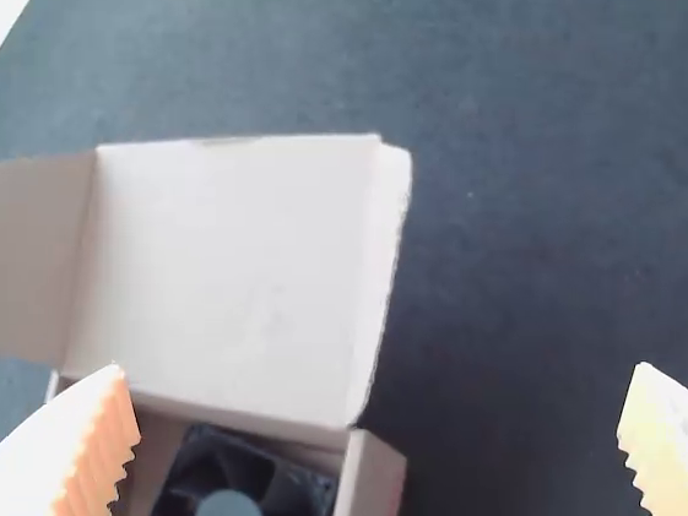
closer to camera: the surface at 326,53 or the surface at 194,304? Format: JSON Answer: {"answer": "surface at 194,304"}
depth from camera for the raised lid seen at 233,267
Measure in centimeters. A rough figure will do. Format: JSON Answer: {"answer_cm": 30}
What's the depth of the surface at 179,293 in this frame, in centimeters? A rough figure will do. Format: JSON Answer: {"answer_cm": 30}
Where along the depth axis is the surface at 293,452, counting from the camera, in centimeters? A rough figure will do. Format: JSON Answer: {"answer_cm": 36}
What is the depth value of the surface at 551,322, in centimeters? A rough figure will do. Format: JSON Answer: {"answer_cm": 35}
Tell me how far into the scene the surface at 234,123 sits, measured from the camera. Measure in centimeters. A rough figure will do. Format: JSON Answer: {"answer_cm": 50}
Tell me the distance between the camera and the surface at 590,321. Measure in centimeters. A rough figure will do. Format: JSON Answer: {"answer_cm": 35}
